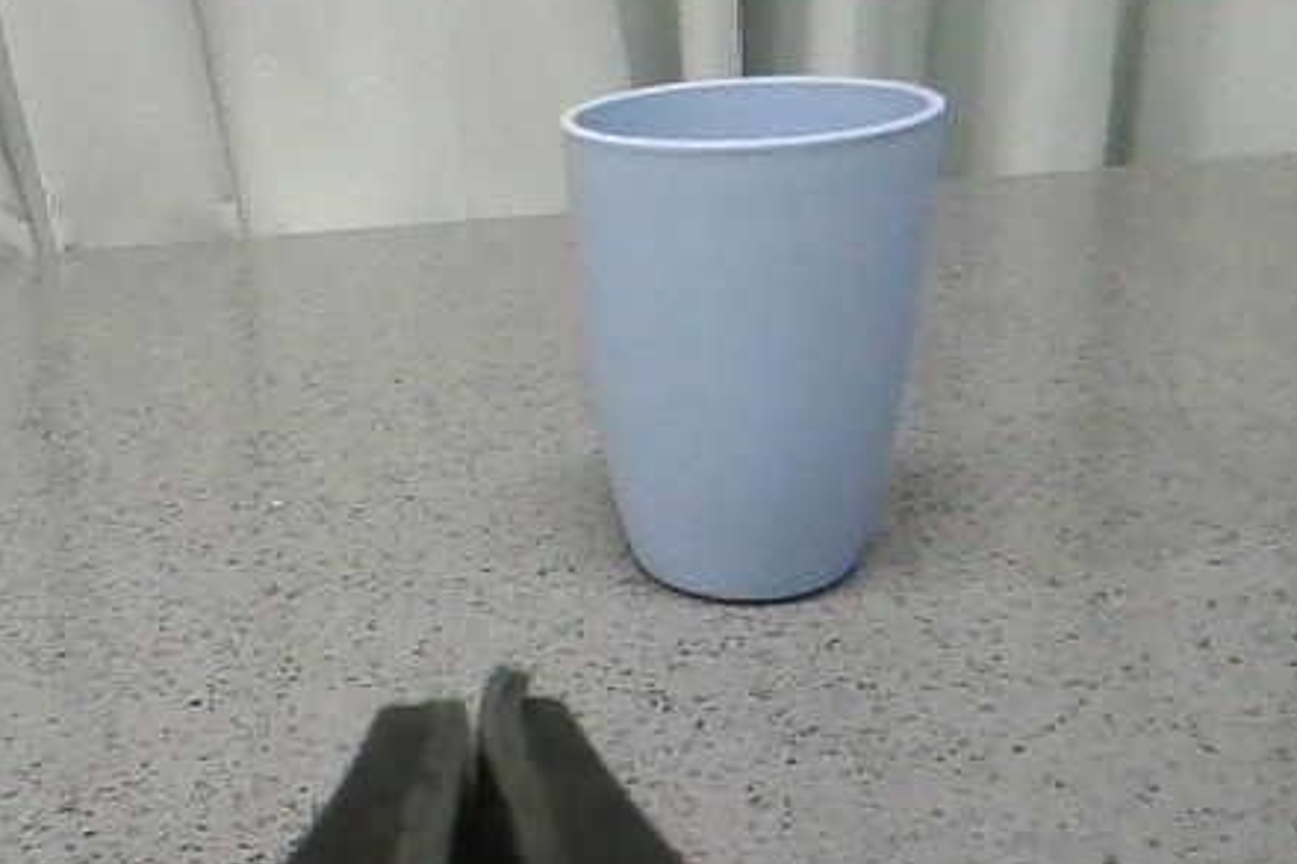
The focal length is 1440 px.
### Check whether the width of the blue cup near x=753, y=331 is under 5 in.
Yep.

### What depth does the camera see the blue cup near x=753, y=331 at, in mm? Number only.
287

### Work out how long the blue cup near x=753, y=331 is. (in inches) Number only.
4.8

